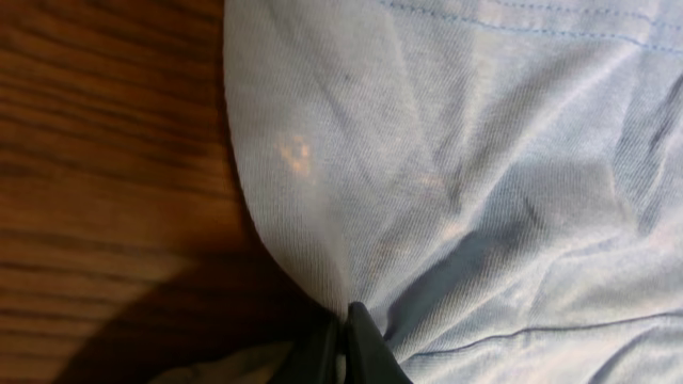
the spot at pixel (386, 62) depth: 3.6 inches
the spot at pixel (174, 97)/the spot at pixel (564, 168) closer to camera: The spot at pixel (174, 97)
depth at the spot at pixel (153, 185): 3.5 inches
